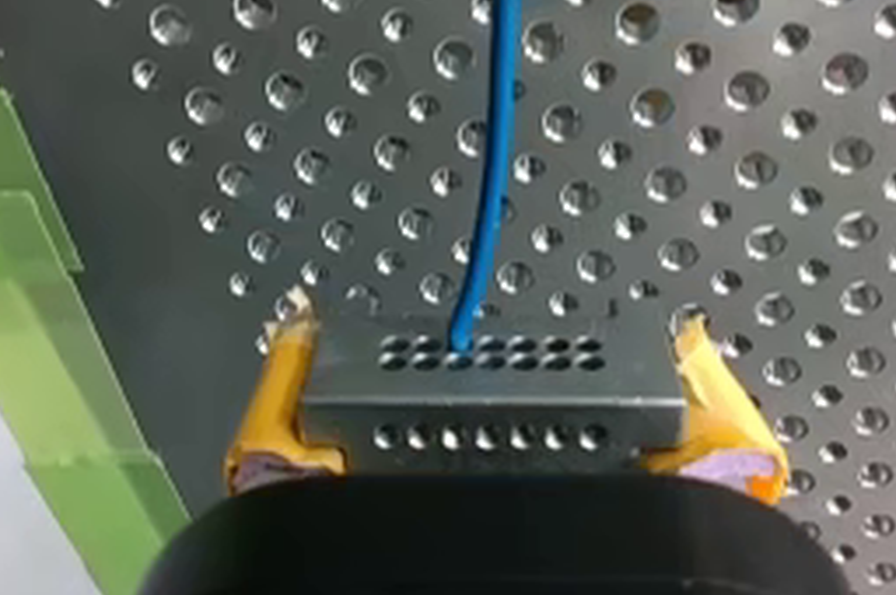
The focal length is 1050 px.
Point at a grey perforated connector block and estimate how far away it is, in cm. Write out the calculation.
Position in the image: (561, 400)
Edges: (306, 393), (680, 398)
Size in the image = sqrt((680 - 306)**2 + (398 - 393)**2) = 374 px
True size ~ 4.0 cm
Depth = focal length * true size / size in the image = 1050 * 4.0 / 374 = 11.2 cm
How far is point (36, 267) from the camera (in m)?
0.275
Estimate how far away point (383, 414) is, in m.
0.111
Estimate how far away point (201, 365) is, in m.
0.288
